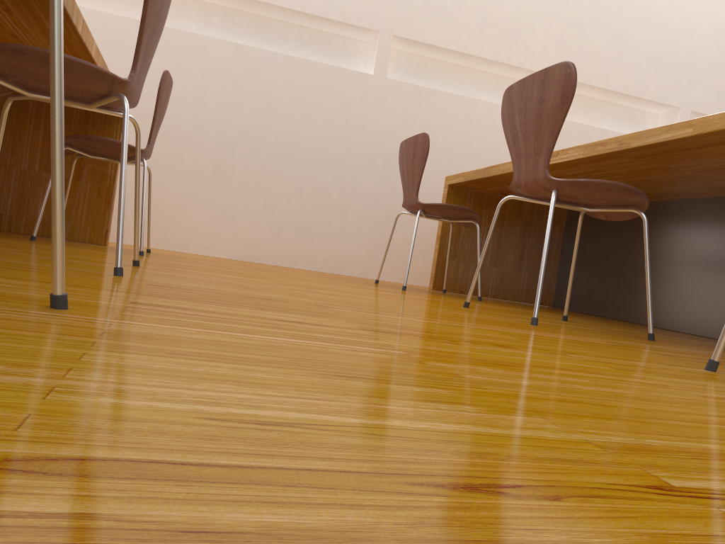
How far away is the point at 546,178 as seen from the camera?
67.3 inches

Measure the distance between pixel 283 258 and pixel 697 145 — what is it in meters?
2.37

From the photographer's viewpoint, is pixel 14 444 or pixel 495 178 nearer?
pixel 14 444

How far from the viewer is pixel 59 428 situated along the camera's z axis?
11.2 inches

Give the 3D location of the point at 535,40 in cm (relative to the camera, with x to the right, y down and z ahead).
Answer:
(111, -148, 401)

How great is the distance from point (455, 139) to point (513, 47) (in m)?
0.71

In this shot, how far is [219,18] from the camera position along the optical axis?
3.70 meters

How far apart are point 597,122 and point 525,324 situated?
3.30 meters

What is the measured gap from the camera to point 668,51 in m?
4.28

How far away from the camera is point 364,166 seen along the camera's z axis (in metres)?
3.76

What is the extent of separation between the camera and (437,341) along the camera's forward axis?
877mm

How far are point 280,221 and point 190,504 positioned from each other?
3467 mm

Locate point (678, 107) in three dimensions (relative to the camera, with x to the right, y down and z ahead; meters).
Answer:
(2.18, -1.13, 4.32)

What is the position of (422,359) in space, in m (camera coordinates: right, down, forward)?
(0.06, 0.09, 0.68)

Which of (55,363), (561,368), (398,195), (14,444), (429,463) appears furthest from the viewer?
(398,195)

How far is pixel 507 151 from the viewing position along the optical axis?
400 centimetres

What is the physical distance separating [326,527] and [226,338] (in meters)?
0.42

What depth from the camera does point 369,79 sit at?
12.3 ft

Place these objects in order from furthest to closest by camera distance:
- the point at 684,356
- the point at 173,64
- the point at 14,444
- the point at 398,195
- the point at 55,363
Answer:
the point at 398,195 > the point at 173,64 > the point at 684,356 > the point at 55,363 > the point at 14,444

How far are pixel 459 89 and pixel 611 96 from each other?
3.55 feet

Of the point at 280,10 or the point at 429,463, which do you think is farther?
the point at 280,10

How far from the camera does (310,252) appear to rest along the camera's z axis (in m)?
3.70

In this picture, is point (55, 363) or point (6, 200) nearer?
point (55, 363)
